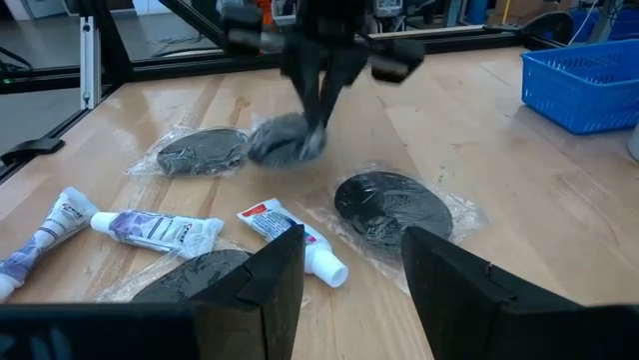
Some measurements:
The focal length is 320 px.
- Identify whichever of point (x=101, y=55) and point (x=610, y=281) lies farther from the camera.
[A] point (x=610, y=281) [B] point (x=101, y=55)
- [B] point (x=101, y=55)
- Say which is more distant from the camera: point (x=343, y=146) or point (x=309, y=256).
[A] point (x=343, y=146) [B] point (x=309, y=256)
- [A] point (x=343, y=146)
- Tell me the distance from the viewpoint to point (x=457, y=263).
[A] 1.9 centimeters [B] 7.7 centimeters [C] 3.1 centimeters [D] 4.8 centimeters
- [B] 7.7 centimeters
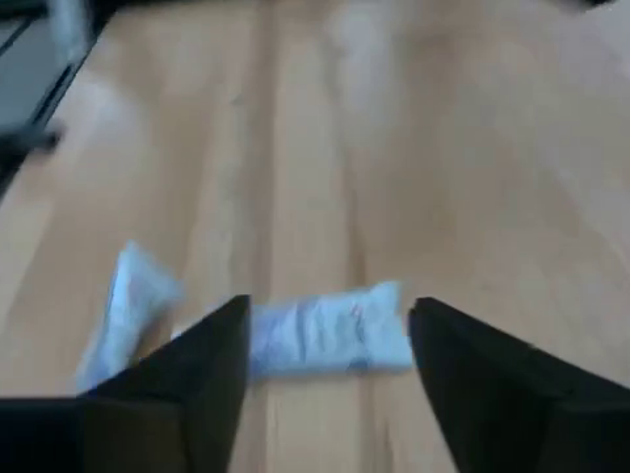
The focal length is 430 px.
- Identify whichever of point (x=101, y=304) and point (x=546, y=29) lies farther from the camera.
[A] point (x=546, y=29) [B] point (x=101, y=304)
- [A] point (x=546, y=29)
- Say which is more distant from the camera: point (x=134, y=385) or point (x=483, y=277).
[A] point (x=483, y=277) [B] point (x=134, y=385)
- [A] point (x=483, y=277)
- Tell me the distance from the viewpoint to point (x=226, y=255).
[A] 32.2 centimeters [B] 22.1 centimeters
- [B] 22.1 centimeters
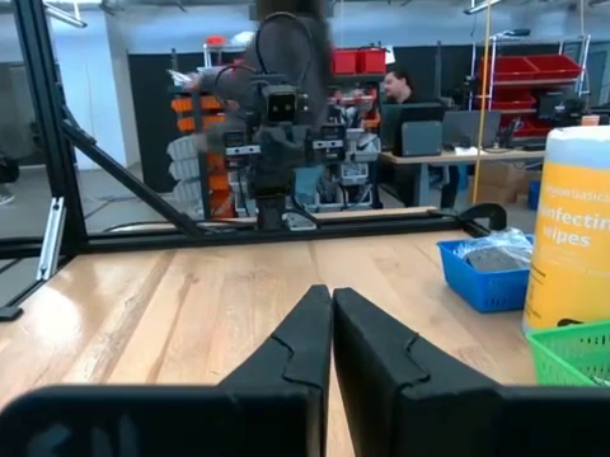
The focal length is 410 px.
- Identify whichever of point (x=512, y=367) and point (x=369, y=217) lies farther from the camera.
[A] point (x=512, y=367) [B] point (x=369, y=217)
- [B] point (x=369, y=217)
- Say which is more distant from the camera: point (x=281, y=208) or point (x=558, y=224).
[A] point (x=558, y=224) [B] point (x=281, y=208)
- [B] point (x=281, y=208)
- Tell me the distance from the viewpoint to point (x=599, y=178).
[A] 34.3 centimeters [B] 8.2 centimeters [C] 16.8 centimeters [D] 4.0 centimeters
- [A] 34.3 centimeters
